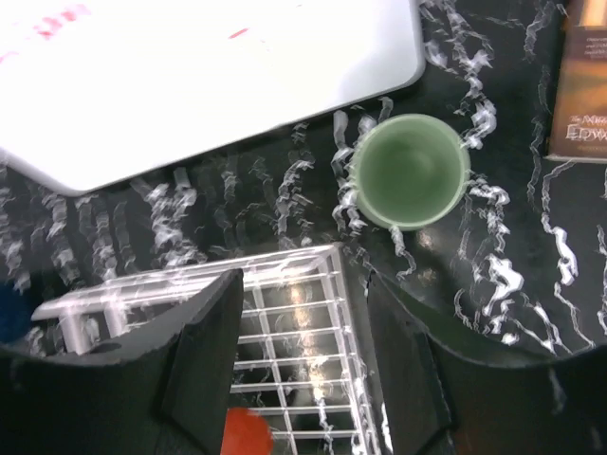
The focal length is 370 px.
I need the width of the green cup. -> around 3.2 inches
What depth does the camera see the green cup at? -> around 14.0 inches
